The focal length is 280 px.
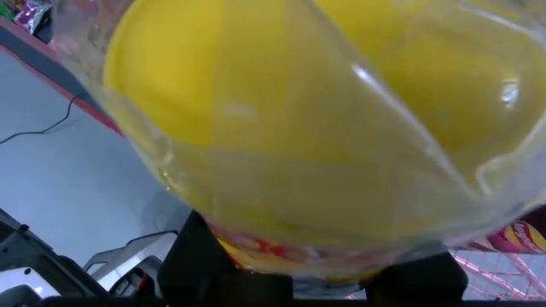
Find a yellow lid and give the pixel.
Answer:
[298, 111]

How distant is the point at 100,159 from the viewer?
1.24 metres

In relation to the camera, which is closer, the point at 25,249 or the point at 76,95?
the point at 25,249

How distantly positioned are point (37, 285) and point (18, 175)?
1241 millimetres

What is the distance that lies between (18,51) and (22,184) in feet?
2.08

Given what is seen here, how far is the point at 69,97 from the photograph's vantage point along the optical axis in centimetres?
127.6

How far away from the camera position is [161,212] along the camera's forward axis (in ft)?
3.74

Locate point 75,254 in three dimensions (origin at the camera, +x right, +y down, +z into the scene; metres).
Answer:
(-0.789, 0.405, 1.136)

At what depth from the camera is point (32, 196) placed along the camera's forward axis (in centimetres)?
123.1

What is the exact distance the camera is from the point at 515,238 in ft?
1.19

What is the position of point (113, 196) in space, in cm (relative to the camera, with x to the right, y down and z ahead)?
(-66.6, 17.8, 118.7)

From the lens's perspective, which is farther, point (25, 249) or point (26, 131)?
point (26, 131)

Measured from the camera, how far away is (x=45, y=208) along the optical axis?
3.959 ft

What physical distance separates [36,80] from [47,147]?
0.39 meters

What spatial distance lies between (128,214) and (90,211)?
176 millimetres

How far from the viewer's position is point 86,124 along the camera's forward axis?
1.30m

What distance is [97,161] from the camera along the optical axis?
1.24 metres
